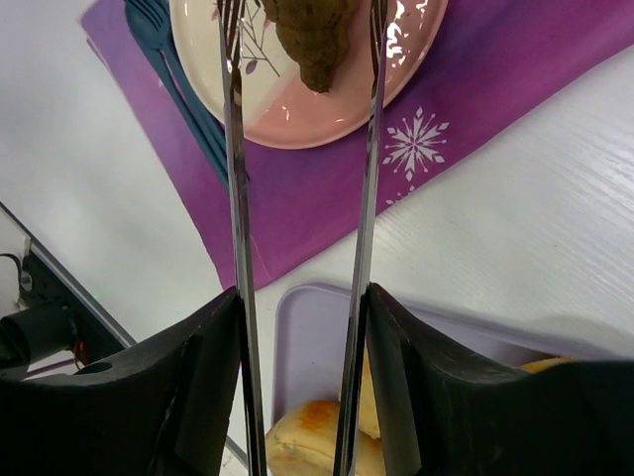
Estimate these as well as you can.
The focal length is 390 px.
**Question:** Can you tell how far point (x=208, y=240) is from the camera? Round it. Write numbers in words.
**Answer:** Thirty-four centimetres.

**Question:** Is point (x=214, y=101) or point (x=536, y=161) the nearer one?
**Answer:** Point (x=536, y=161).

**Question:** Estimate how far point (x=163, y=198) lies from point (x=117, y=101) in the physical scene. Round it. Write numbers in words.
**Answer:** Ten centimetres.

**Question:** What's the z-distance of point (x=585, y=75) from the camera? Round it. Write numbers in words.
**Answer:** Twenty centimetres.

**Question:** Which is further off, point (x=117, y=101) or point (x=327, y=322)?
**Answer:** Point (x=117, y=101).

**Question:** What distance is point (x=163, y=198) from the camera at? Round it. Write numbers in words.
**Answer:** Thirty-six centimetres.

